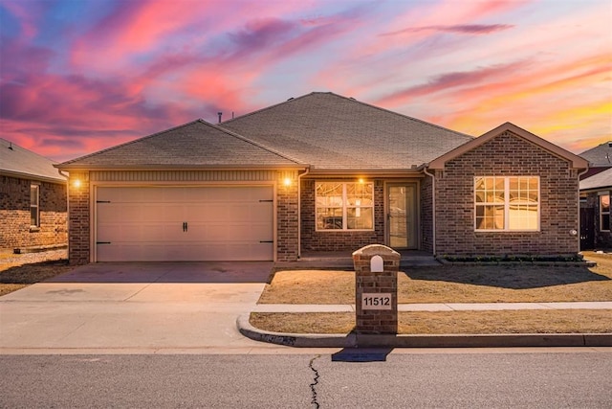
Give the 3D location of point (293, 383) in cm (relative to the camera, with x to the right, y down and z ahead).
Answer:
(-14, 192, 585)

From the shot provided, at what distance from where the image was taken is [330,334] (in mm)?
7766

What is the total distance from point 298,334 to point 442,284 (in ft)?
19.3

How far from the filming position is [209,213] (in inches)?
634

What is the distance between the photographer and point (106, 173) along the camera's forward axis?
1595 cm

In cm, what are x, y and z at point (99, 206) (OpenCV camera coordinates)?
(-609, 6, 1606)

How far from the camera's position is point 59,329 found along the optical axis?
336 inches

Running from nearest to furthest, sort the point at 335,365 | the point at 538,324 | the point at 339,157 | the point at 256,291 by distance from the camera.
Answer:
the point at 335,365
the point at 538,324
the point at 256,291
the point at 339,157

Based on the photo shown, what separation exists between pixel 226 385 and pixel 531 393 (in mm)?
3139

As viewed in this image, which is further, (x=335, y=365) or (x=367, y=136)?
(x=367, y=136)

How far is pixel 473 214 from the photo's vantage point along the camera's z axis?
16.2m

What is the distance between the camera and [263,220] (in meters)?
16.0

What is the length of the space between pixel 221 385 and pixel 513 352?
3904mm

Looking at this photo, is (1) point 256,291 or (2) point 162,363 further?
(1) point 256,291

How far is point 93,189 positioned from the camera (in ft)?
52.4

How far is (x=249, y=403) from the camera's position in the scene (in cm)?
523

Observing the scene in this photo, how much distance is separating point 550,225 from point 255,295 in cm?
977

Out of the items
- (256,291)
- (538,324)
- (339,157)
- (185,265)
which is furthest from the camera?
(339,157)

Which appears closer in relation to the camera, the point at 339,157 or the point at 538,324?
the point at 538,324

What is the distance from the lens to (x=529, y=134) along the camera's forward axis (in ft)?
52.7

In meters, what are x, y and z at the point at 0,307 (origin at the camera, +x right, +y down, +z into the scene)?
(-5.75, 1.94, 10.23)

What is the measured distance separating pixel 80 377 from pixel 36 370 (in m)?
0.72

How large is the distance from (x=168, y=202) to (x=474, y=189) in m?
9.12
